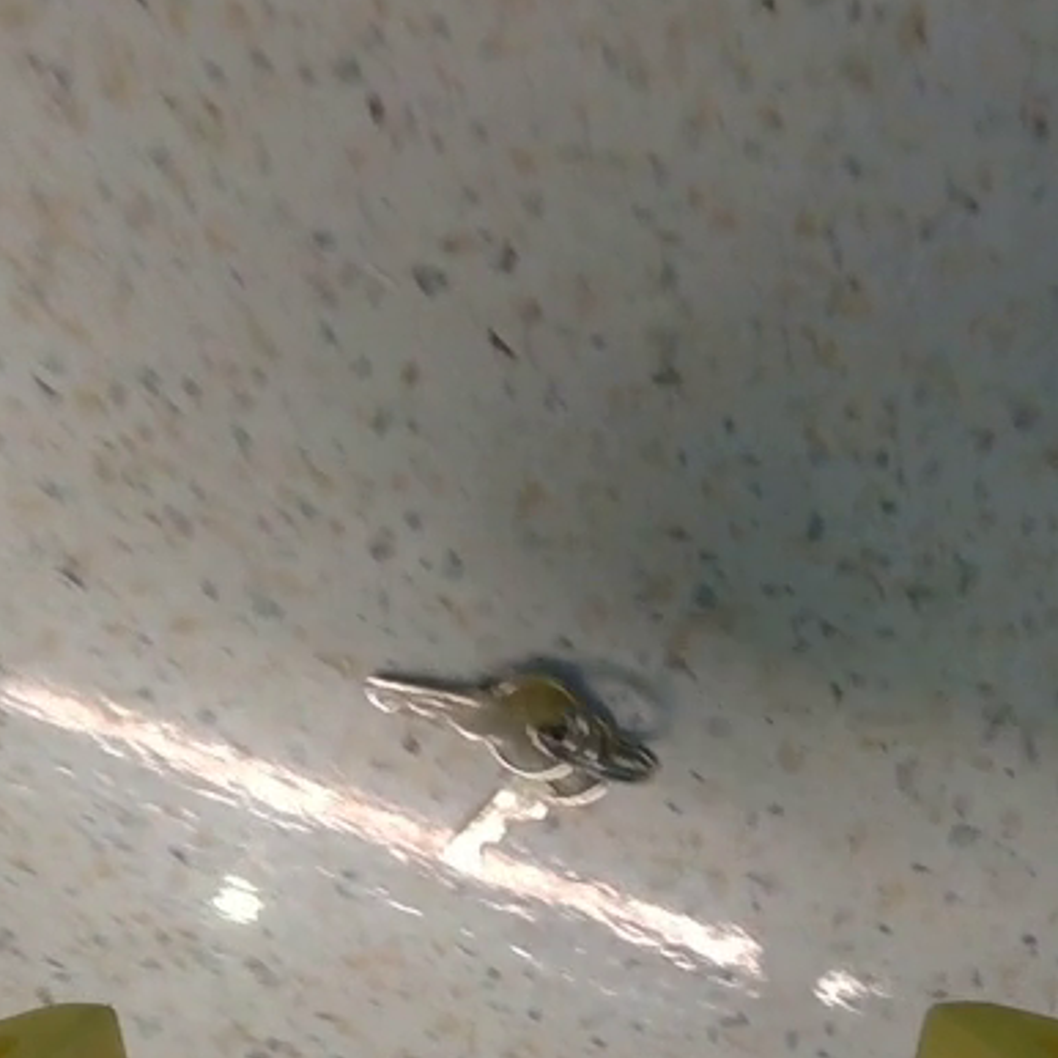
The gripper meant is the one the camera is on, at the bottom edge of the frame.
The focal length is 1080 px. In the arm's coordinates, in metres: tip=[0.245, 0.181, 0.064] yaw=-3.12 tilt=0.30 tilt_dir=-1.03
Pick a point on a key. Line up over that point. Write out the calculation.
Key: at (505, 724)
Spot straight below the gripper: (578, 831)
Gap right in the image ≈ -0.011 m
Gap up in the image ≈ 0.014 m
Image right, in the arm's axes = (cos(yaw), sin(yaw)) = (cos(-3.12), sin(-3.12)) = (-1.000, -0.022)
Image up, in the arm's axes = (-sin(yaw), cos(yaw)) = (0.022, -1.000)
Move = gap right × image right + gap up × image up = -0.011 × (-1.000, -0.022) + 0.014 × (0.022, -1.000) = (0.011, -0.014) m
New position = tip + move = (0.245, 0.181) + (0.011, -0.014) = (0.256, 0.167) m
Distance to move = √(0.011² + (-0.014)²) = 0.018 m
Lined up before moving (within 0.02 m)? 0.018 < 0.02, so yes
